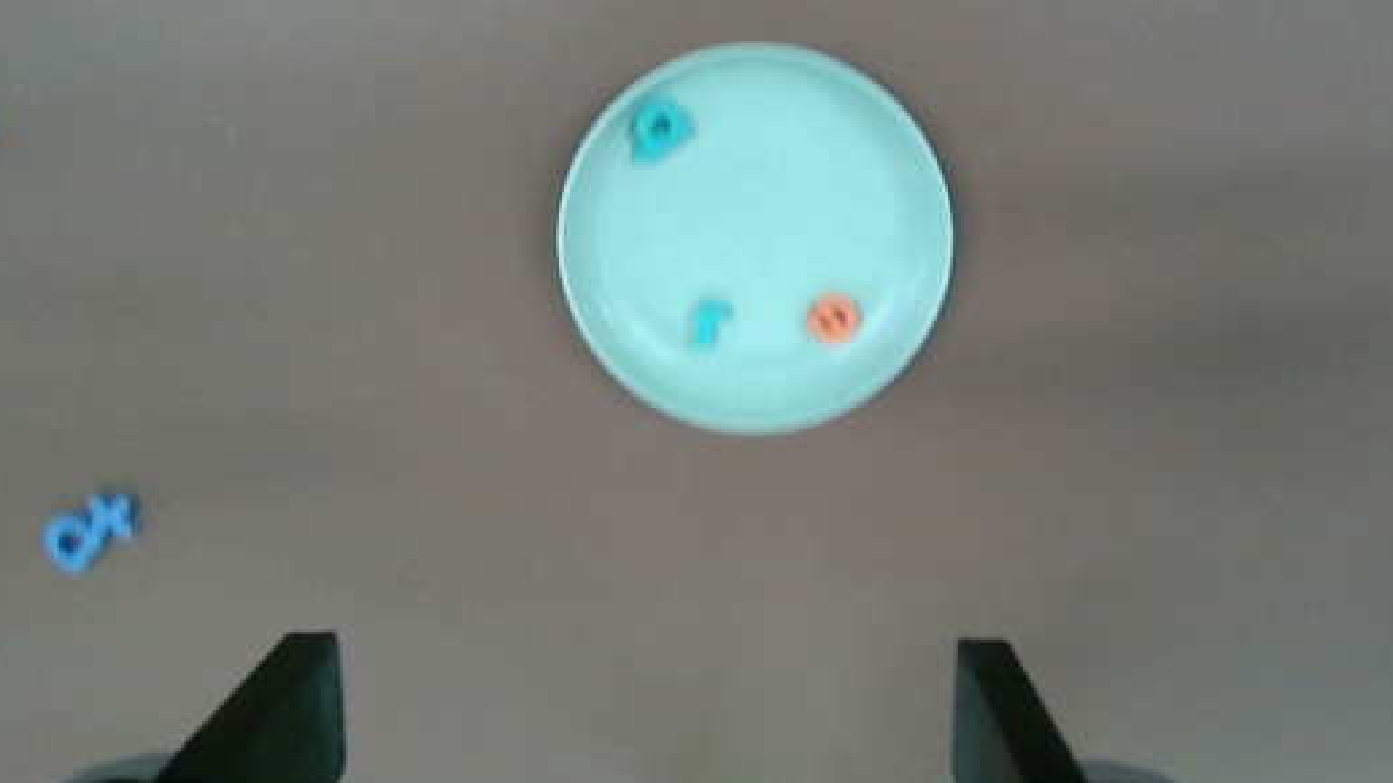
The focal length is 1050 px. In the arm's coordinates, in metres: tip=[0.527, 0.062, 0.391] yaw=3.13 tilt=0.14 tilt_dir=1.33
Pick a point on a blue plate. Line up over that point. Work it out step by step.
Blue plate: at (754, 211)
Spot straight below the gripper: (723, 207)
Gap right in the image ≈ 0.016 m
Gap up in the image ≈ -0.003 m
Image right, in the arm's axes = (cos(yaw), sin(yaw)) = (cos(3.13), sin(3.13)) = (-1.000, 0.012)
Image up, in the arm's axes = (-sin(yaw), cos(yaw)) = (-0.012, -1.000)
Move = gap right * image right + gap up * image up = 0.016 * (-1.000, 0.012) + (-0.003) * (-0.012, -1.000) = (-0.016, 0.003) m
New position = tip + move = (0.527, 0.062) + (-0.016, 0.003) = (0.511, 0.065) m
Length of the move = sqrt((-0.016)^2 + 0.003^2) = 0.016 m
Lined up already (within 0.02 m)? 0.016 < 0.02, so yes
